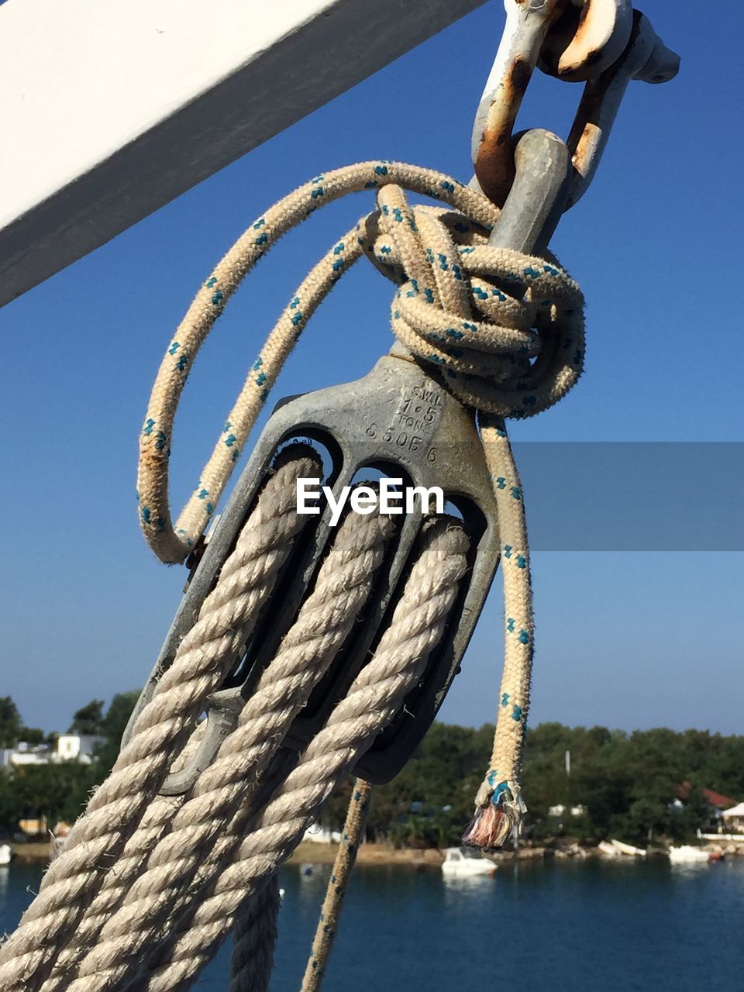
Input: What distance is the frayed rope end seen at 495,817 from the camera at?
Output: 62.6 cm
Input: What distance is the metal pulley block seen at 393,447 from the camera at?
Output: 64.2 cm
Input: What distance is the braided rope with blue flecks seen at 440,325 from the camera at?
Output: 64.6 cm
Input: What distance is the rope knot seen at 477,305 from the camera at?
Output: 66.5 cm
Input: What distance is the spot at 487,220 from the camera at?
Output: 68.3 cm
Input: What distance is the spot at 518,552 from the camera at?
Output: 65.5 cm
